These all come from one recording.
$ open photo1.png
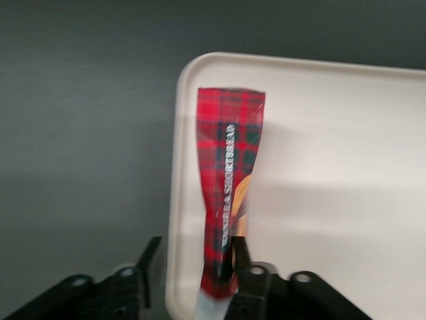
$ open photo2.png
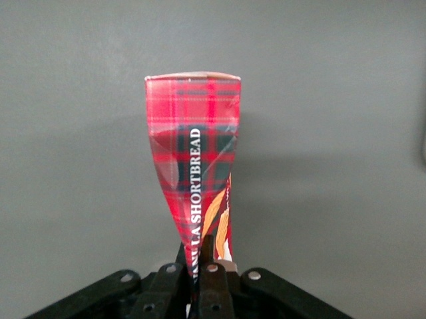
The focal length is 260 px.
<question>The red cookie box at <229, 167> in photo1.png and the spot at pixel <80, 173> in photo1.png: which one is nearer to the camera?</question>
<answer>the red cookie box at <229, 167> in photo1.png</answer>
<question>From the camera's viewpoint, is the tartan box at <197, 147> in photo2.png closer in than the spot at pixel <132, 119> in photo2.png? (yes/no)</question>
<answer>yes</answer>
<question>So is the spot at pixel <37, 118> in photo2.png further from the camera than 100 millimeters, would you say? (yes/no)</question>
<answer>yes</answer>
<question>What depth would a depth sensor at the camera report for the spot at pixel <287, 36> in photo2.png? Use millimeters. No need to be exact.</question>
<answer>284 millimeters</answer>
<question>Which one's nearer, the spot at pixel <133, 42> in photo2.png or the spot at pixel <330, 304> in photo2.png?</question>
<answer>the spot at pixel <133, 42> in photo2.png</answer>
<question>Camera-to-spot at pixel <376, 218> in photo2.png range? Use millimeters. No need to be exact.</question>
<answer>338 millimeters</answer>
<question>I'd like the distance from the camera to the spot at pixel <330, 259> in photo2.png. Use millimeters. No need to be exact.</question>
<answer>346 millimeters</answer>
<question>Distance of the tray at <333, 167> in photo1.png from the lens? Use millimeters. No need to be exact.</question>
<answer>257 millimeters</answer>
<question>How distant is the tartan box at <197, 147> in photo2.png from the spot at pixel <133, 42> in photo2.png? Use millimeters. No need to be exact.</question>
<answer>212 millimeters</answer>
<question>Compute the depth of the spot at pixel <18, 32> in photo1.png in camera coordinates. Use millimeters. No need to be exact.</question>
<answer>238 millimeters</answer>
